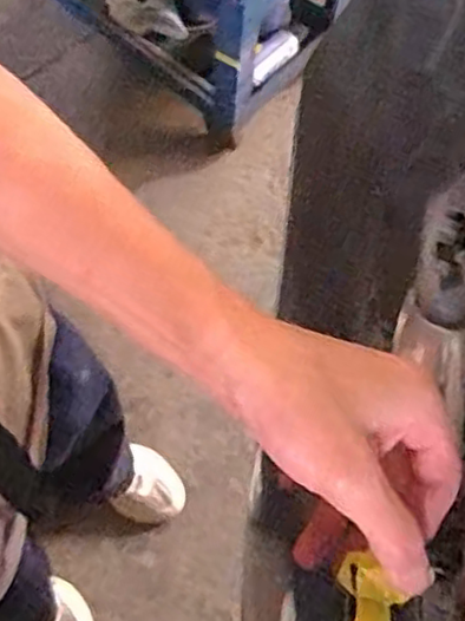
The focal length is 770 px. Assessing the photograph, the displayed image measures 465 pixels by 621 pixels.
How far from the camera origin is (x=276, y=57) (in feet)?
5.147

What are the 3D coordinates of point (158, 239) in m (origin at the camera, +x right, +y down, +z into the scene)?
(-0.033, -0.032, 0.347)

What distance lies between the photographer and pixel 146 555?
1.381 m

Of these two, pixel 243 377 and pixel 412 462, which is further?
pixel 412 462

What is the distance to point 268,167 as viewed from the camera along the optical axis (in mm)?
1689

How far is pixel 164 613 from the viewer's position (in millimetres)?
1400

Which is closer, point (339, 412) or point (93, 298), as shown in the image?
point (339, 412)

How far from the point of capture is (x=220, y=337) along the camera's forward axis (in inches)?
13.17

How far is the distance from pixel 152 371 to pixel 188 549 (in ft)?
1.022

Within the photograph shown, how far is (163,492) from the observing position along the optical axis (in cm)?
138.0

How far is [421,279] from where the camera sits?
41.1cm

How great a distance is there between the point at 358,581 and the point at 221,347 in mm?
112

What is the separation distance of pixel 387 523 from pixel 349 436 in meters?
0.035

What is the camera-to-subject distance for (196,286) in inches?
13.32

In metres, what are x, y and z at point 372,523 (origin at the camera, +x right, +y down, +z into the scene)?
(0.054, 0.081, 0.324)

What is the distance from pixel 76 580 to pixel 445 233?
113.9 centimetres

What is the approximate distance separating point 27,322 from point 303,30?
114.1cm

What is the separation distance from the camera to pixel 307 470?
326mm

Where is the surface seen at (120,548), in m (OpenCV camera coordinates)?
(-0.190, 0.393, 1.384)

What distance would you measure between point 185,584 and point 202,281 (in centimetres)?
117.7

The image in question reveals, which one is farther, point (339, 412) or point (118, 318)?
point (118, 318)
